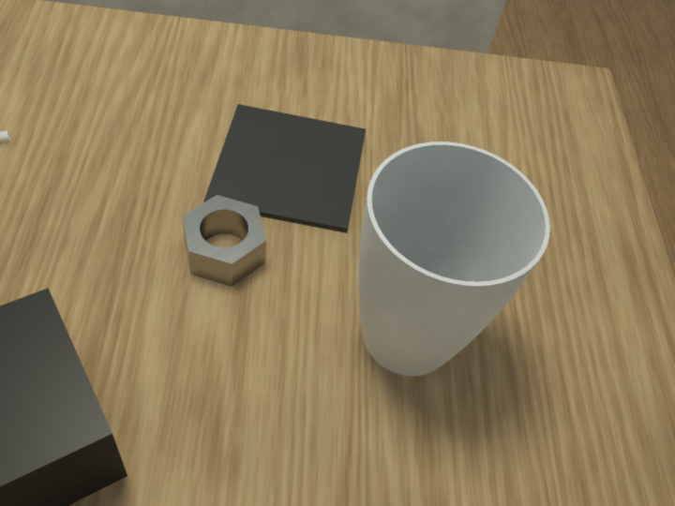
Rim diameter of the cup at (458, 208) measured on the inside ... 7 centimetres
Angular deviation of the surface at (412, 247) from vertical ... 9 degrees
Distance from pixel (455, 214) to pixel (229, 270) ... 11 centimetres
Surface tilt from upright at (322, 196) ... 90 degrees
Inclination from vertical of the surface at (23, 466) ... 90 degrees
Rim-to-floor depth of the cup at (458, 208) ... 9 centimetres
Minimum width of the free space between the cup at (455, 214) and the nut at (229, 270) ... 5 centimetres
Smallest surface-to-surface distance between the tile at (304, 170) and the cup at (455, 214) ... 4 centimetres
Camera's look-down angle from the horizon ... 53 degrees
